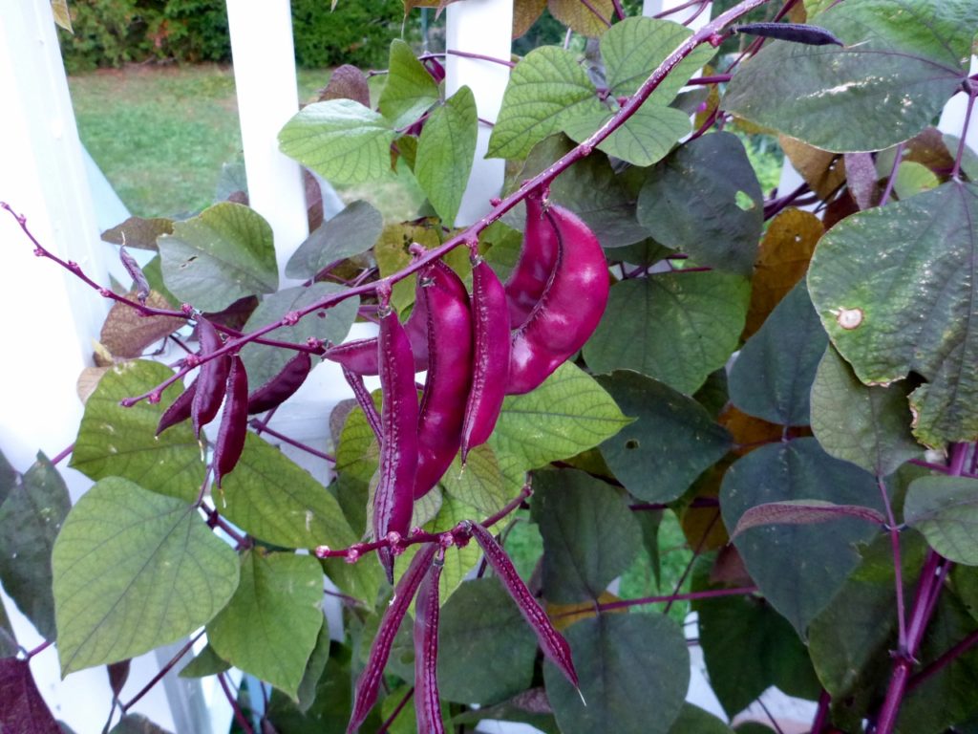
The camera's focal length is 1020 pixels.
| the green leaf near <798, 540> depth (inches) | 18.3 |
| straight-line distance the purple stem near <292, 442> to point <254, 279> (inches) | 3.2 |
| lens-to-purple stem near <292, 442> distance (inches) | 18.5 |
| point <265, 524> depth value (inches) | 17.8 |
| distance camera to point <7, 409> (inches) | 19.0 |
| point <254, 279> depth (from camera) (inches) | 19.3 |
| point <807, 537> depth estimate (inches) | 18.2 |
